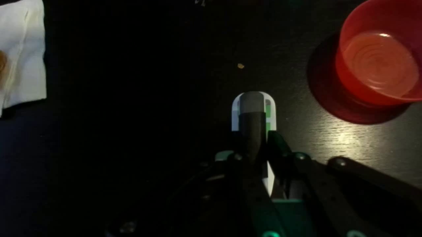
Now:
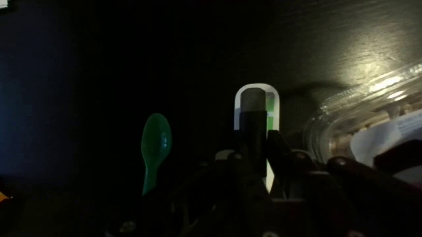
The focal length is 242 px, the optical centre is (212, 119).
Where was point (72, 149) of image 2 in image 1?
out of view
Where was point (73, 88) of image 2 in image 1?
[57, 226]
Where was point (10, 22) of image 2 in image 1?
[1, 131]
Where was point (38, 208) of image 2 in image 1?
out of view
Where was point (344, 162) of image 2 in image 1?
on the gripper
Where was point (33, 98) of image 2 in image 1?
[8, 227]
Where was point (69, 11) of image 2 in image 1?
[68, 133]
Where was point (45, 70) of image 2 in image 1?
[29, 197]
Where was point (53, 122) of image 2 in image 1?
out of view
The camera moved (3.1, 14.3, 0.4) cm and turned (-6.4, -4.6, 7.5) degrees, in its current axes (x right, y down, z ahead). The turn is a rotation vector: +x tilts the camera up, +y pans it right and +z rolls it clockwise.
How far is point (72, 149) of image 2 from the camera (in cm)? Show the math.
Match in image 1: out of view, so can't triangulate
Estimated depth ≈ 27.3 cm
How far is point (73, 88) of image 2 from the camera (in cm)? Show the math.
Match in image 1: (57, 226)
Lens distortion: small
Without the rotation = (57, 226) rotated by (6.4, 4.6, -7.5) degrees = (101, 208)
Parallax in y = 208 - 88 = 120 px
Pixels from centre = 208 - 119 = 89 px
Depth = (focal length · move down - pixels from centre · move ahead) / parallax = (242 · 14.3 - 89 · 0.4) / 120 = (3460.6 - 35.6) / 120 = 3425 / 120 = 28.5 cm
